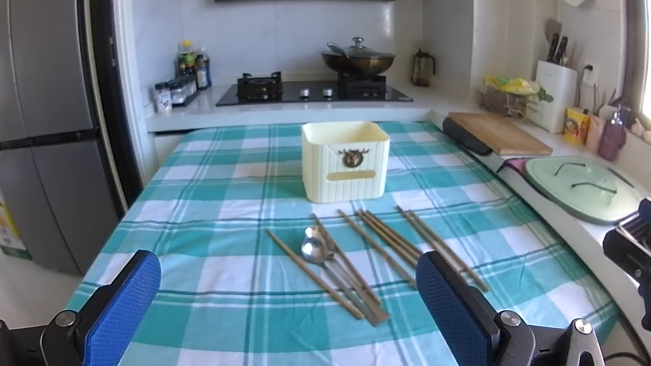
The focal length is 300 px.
<question>Judging by the image, how wide do you think the cream utensil holder seen at x=343, y=157 is? Use a full sentence.</question>
<answer>The true width of the cream utensil holder seen at x=343, y=157 is 16.4 centimeters.</answer>
<question>Does the fridge seen at x=54, y=175 or the cream utensil holder seen at x=343, y=157 sit farther from the camera? Use a full sentence.</question>
<answer>Between the fridge seen at x=54, y=175 and the cream utensil holder seen at x=343, y=157, the one lying at greater depth is the fridge.</answer>
<question>I'd like the distance from the camera to the chopstick seen at x=296, y=259. Use a full sentence.</question>
<answer>Measured from the camera, the chopstick seen at x=296, y=259 is 45.0 centimeters away.</answer>
<question>How far apart are the chopstick seen at x=296, y=259 and the fridge seen at x=54, y=175 in real space, point to point? Use a full sentence.</question>
<answer>The chopstick seen at x=296, y=259 and the fridge seen at x=54, y=175 are 116.8 centimeters apart.</answer>
